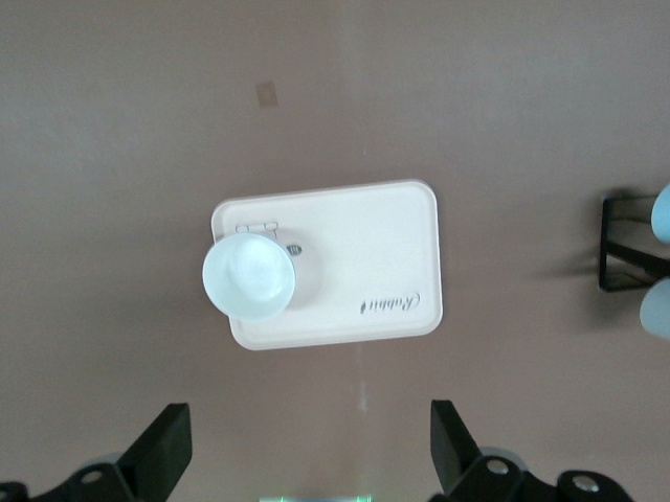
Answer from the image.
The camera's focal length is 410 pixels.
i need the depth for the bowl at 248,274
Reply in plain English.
From where the picture was taken, the bowl at 248,274 is about 22.1in away.
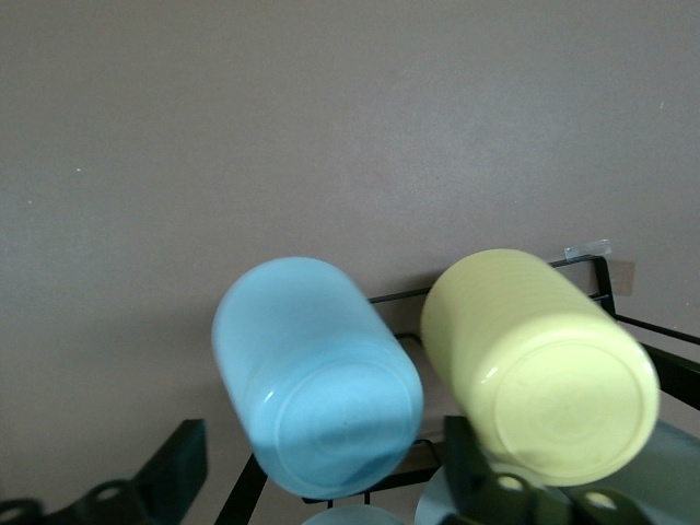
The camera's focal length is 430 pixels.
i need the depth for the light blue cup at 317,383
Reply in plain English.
From where the picture was taken, the light blue cup at 317,383 is about 5.2in away.
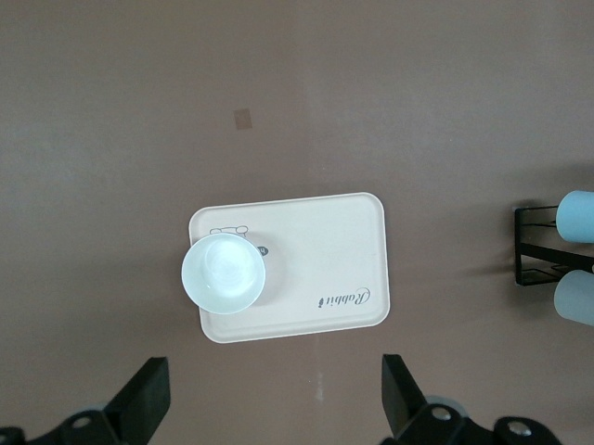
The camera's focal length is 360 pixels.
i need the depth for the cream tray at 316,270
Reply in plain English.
From where the picture was taken, the cream tray at 316,270 is about 22.9in away.
